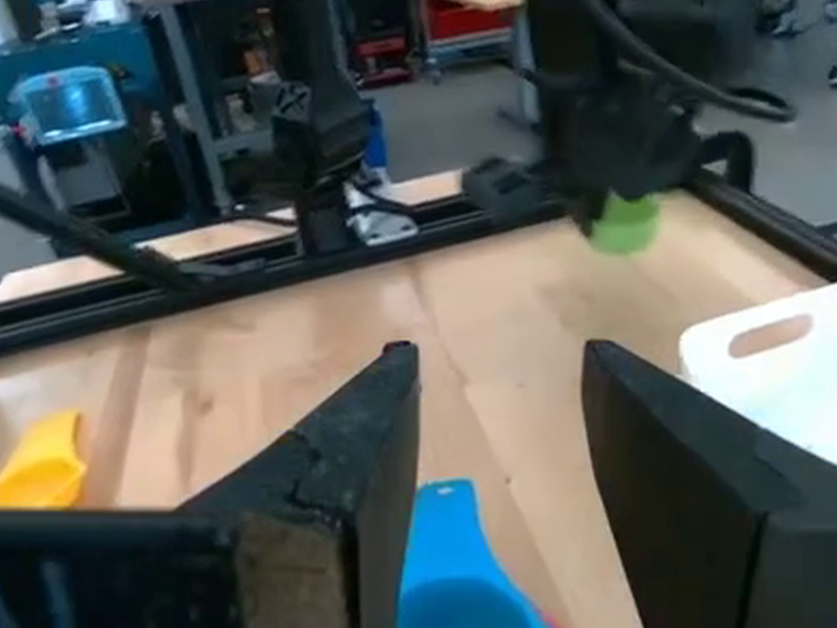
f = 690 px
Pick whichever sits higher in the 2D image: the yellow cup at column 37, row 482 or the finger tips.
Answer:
The finger tips.
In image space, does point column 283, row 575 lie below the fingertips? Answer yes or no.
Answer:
Yes.
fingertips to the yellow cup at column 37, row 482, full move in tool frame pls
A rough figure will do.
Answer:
0.26 metres left / 0.23 metres down / 0.26 metres forward.
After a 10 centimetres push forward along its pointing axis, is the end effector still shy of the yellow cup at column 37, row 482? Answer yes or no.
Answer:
Yes.
